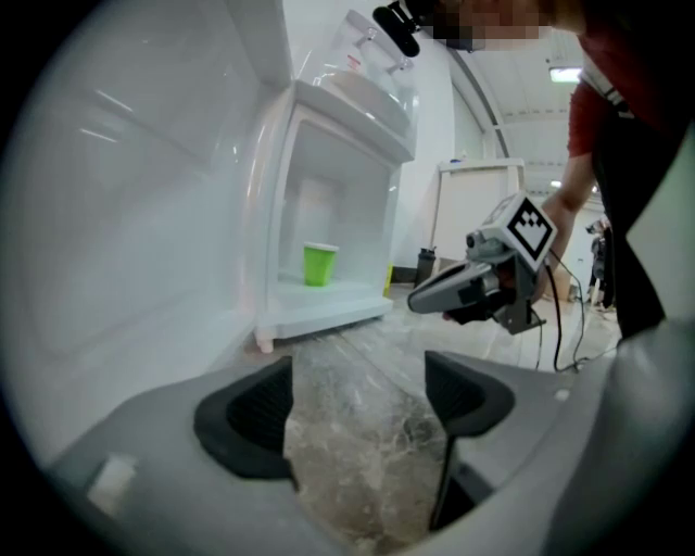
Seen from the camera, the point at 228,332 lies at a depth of 141 mm.
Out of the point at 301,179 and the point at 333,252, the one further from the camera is the point at 301,179.
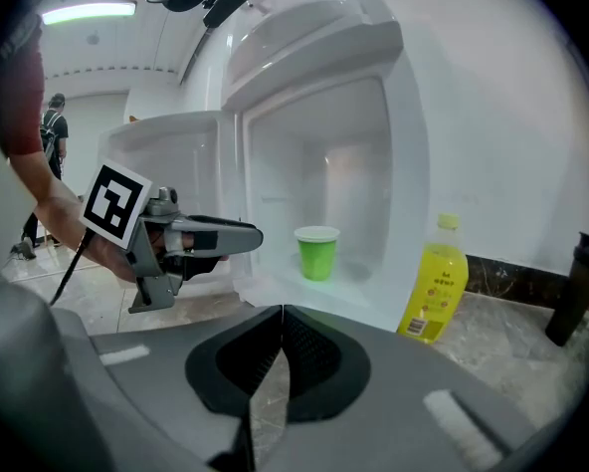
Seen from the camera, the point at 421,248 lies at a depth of 129 mm.
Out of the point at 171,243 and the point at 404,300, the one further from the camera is the point at 404,300.
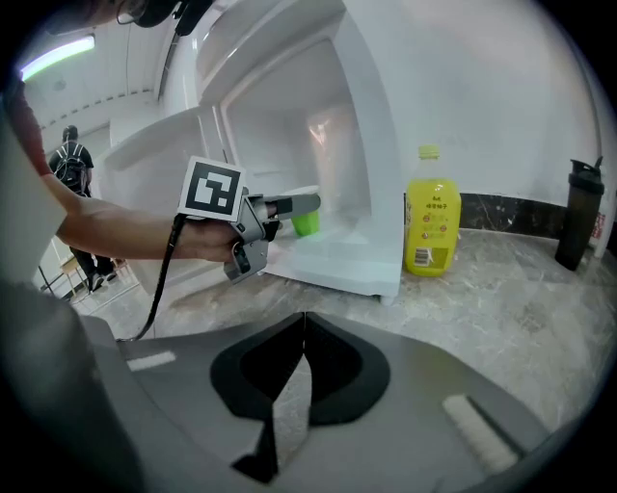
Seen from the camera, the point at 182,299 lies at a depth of 287 mm.
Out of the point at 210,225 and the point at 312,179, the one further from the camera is the point at 312,179.
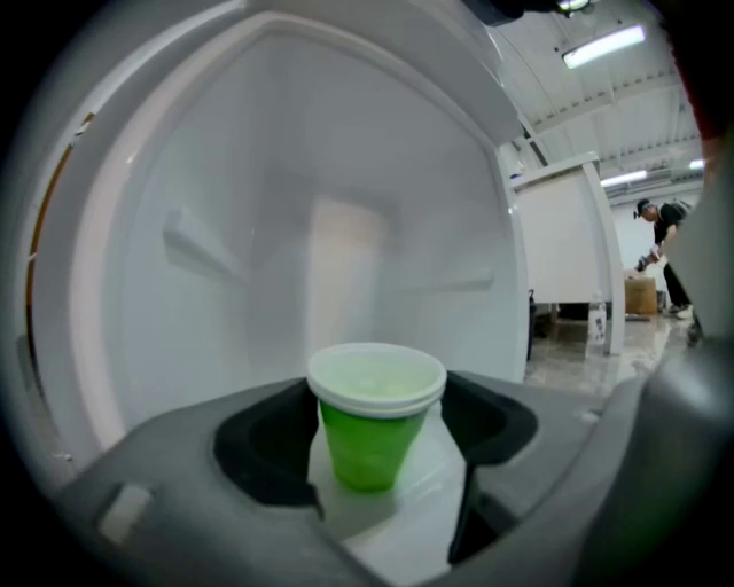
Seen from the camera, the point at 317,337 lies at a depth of 188 mm.
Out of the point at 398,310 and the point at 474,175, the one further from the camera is the point at 398,310.
